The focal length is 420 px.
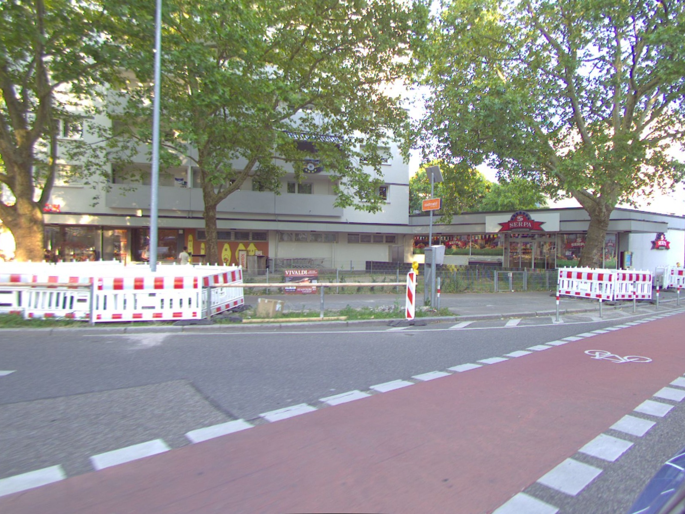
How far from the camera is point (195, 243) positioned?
90.6ft

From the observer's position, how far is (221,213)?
28085 mm

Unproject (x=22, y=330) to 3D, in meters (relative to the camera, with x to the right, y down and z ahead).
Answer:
(-6.02, 1.33, 7.94)

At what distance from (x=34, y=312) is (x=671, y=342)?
40.2ft

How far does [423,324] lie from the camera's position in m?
9.58

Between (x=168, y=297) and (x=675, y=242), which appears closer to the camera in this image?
(x=168, y=297)

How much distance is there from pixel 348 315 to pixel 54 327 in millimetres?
6011

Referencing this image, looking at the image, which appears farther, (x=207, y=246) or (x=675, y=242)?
(x=675, y=242)

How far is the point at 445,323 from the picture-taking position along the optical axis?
9810mm

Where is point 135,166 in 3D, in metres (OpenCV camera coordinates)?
(-13.45, -5.62, 27.39)

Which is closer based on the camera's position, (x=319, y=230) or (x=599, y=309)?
(x=599, y=309)

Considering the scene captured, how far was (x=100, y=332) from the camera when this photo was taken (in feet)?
26.9

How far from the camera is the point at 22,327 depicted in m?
8.00

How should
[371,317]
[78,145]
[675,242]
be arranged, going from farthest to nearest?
1. [675,242]
2. [78,145]
3. [371,317]

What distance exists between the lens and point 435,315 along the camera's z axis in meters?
10.5

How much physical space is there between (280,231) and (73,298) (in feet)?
58.0

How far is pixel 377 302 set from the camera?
41.1 ft

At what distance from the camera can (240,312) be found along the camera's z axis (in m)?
10.6

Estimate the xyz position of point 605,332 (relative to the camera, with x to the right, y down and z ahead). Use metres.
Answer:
(5.30, 1.47, 8.65)

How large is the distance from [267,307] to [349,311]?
6.86 feet

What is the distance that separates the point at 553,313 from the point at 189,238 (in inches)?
877

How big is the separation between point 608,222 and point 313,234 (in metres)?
17.9

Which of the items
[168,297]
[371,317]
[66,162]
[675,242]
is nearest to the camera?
[371,317]
